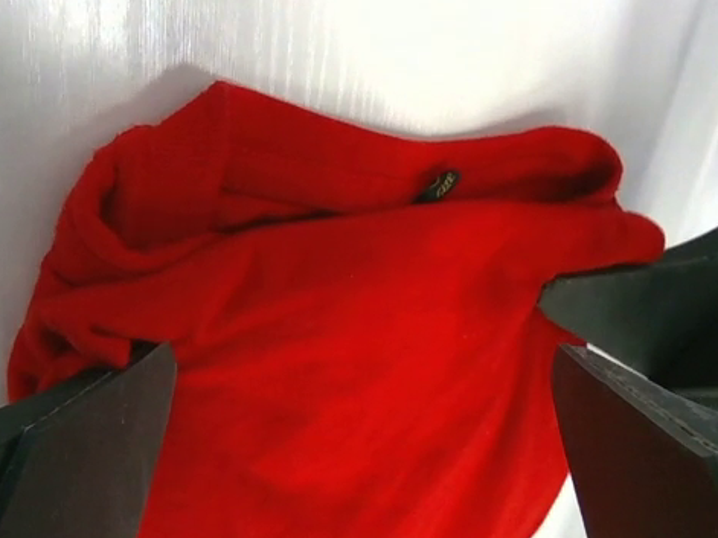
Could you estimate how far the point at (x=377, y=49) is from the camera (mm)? That's 158 mm.
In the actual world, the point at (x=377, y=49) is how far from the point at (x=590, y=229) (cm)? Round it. About 12 cm.
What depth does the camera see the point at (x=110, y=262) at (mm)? It's roughly 123 mm from the lens.
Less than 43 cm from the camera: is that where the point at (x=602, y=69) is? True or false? True
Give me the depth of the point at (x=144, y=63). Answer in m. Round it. Somewhere near 0.12 m.
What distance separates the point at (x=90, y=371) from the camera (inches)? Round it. It's 5 in away.
